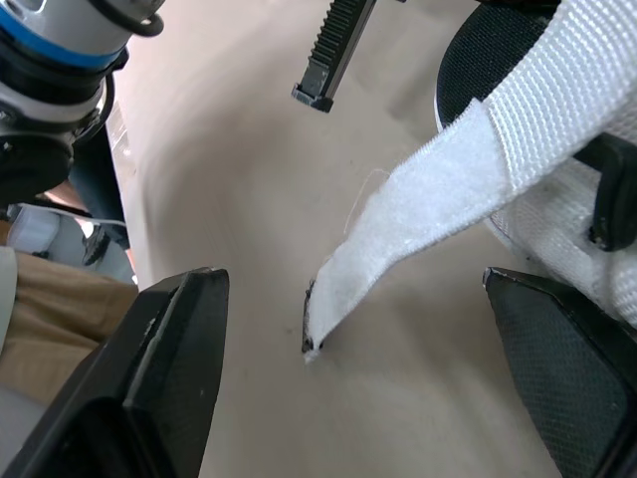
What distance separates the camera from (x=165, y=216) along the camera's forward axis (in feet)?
0.787

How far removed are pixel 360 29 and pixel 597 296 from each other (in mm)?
103

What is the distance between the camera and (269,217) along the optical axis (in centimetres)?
17.0

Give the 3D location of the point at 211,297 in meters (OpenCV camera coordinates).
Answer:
(-0.023, 0.012, 0.083)

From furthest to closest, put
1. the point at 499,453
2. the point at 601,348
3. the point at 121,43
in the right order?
the point at 121,43 > the point at 499,453 > the point at 601,348

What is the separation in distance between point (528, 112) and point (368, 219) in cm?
4.0

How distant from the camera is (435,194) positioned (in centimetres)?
7.7

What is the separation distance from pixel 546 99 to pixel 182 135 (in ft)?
0.799

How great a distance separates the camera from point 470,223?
0.072 m

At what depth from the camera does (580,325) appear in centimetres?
6.5

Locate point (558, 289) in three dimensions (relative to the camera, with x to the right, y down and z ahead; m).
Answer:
(0.045, 0.009, 0.074)

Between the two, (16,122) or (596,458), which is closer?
(596,458)

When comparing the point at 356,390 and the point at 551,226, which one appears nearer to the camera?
the point at 551,226

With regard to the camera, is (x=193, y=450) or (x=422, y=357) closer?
(x=193, y=450)

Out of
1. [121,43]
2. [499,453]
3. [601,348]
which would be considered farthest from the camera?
[121,43]

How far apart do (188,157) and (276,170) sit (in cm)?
9.3

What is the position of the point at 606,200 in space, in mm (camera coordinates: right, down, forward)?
(47, -6, 64)

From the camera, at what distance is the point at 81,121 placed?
0.708 feet

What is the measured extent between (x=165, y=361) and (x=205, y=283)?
0.023 m

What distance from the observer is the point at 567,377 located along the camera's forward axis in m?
0.067

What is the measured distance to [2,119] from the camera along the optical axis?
7.44 inches

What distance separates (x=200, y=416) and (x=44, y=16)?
0.171m

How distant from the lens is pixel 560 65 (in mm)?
60
